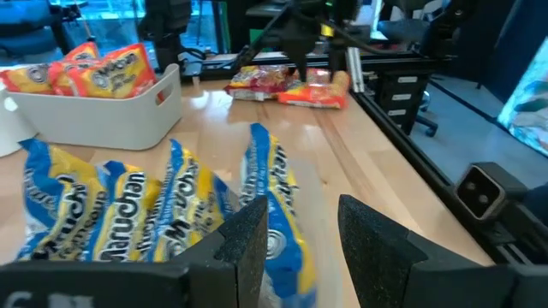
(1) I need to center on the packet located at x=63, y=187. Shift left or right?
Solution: left
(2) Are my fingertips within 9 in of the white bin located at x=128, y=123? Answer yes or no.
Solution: No.
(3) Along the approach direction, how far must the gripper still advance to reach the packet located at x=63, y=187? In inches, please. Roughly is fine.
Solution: 2
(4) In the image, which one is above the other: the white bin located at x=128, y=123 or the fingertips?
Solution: The white bin located at x=128, y=123.
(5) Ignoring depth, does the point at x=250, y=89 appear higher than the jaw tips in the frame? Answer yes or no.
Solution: Yes.
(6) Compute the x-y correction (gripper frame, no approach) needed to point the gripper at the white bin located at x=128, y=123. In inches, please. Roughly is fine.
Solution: 8 to the left, then 1 down
